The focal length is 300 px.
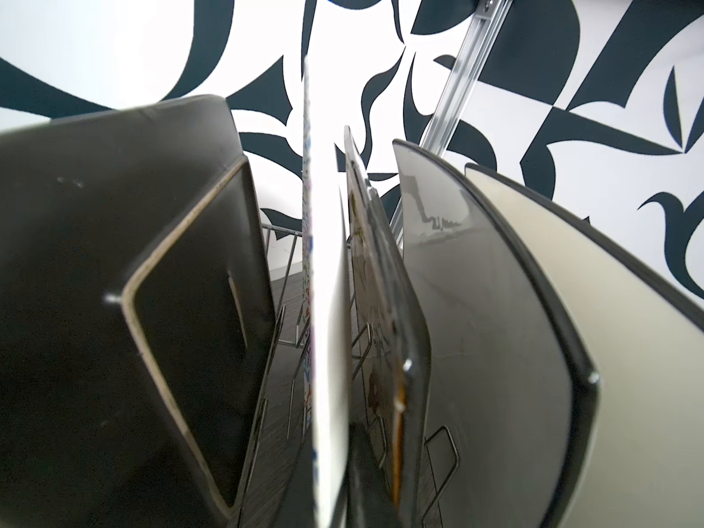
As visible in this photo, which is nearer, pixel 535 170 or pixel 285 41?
pixel 285 41

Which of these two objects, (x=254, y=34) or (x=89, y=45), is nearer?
(x=89, y=45)

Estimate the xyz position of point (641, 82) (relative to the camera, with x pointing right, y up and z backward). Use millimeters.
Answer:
(369, 217, -405)

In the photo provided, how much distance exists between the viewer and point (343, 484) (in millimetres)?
66

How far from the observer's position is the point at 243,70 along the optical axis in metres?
0.28

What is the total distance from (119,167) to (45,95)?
0.687ft

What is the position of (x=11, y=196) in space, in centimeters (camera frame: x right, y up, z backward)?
(-7.0, 1.3, -5.6)

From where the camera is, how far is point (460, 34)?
487mm

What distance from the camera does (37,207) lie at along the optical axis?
0.198ft

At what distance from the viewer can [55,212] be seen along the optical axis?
63 millimetres

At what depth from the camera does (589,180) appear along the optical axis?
0.46 metres

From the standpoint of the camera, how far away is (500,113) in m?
0.51

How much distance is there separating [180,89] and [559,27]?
1.691ft

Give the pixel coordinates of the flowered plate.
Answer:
(374, 282)

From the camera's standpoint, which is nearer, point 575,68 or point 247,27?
point 247,27

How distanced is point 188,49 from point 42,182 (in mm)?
249

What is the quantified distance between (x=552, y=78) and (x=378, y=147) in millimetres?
268

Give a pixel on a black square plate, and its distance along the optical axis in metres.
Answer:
(68, 320), 0.063 metres

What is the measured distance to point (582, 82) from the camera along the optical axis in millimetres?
440

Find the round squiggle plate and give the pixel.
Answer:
(328, 348)
